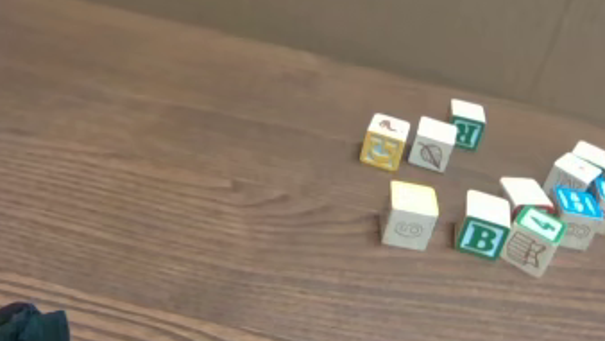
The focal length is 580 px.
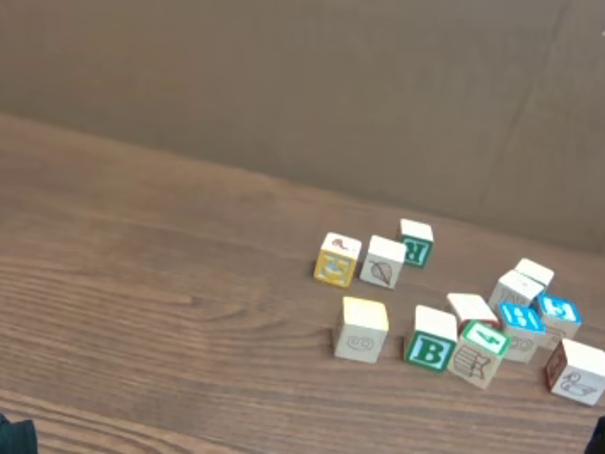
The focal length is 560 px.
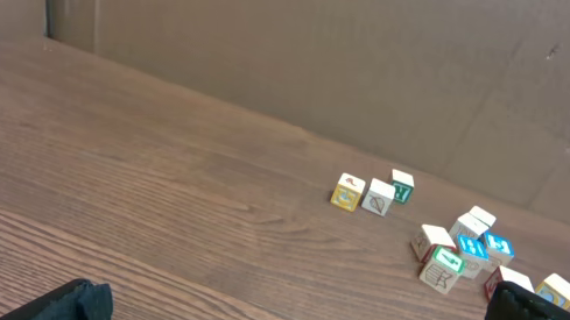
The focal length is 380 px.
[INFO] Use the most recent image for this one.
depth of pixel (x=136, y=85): 59.4 centimetres.
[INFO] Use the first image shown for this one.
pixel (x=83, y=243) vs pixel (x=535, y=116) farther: Pixel (x=535, y=116).
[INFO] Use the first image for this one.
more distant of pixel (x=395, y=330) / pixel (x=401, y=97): Pixel (x=401, y=97).
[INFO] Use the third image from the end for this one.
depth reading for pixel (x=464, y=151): 50.4 centimetres.
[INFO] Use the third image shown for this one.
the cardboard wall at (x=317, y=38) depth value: 59.2 centimetres.
